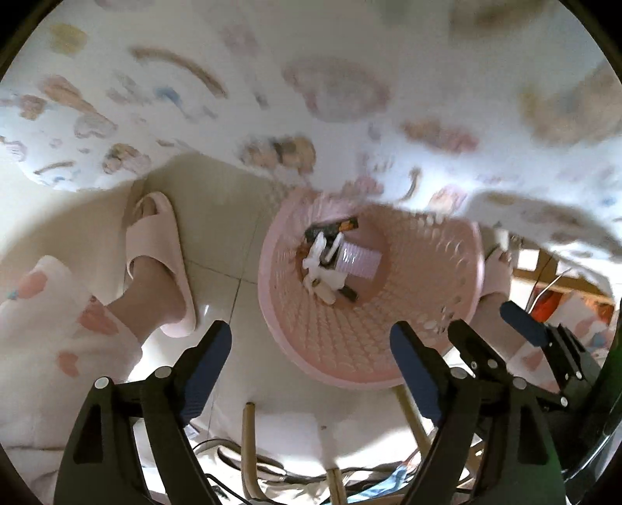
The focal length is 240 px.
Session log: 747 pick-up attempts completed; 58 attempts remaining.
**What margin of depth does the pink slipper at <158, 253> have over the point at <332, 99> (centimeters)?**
27.3 cm

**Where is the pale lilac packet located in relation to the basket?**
The pale lilac packet is inside the basket, resting among other discarded items.

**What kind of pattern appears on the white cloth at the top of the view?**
The white cloth is printed with scattered, colourful cartoon-style figures.

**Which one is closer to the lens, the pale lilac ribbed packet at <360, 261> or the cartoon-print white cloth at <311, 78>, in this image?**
the cartoon-print white cloth

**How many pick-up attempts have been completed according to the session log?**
According to the session log, 747 pick-up attempts have been completed.

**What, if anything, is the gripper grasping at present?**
Nothing; the jaws are empty.

